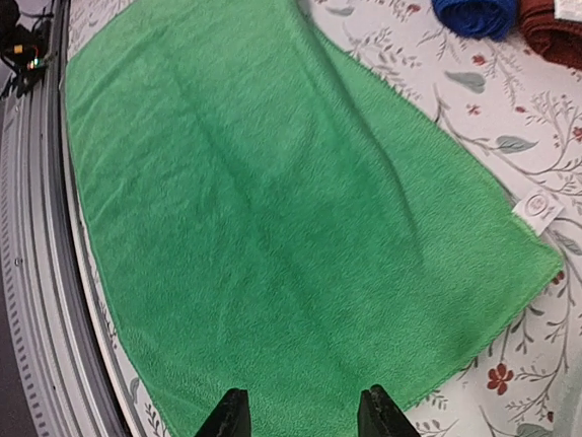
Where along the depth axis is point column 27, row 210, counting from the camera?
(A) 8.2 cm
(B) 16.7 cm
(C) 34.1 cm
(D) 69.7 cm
(C) 34.1 cm
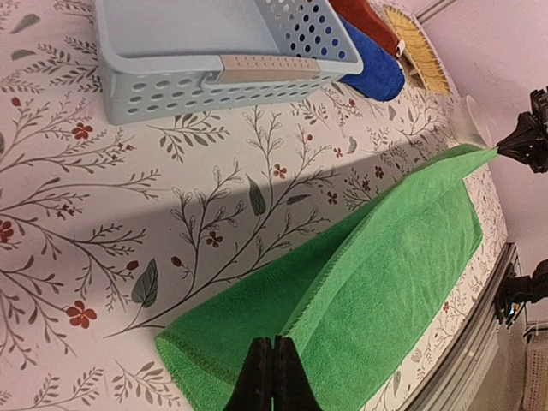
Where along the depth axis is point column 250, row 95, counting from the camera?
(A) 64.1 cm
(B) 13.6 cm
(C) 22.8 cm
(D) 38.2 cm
(C) 22.8 cm
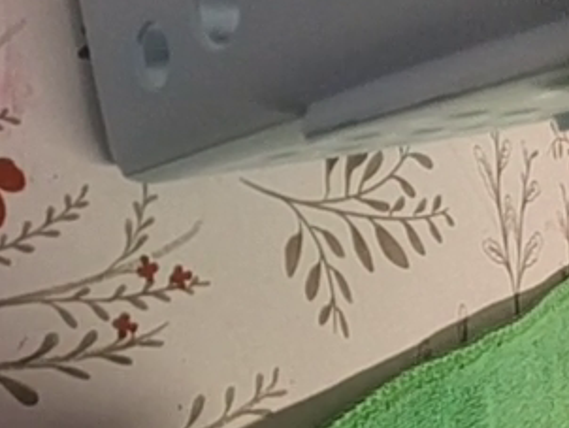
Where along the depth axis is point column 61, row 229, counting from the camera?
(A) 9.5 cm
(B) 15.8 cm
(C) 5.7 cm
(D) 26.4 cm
(A) 9.5 cm
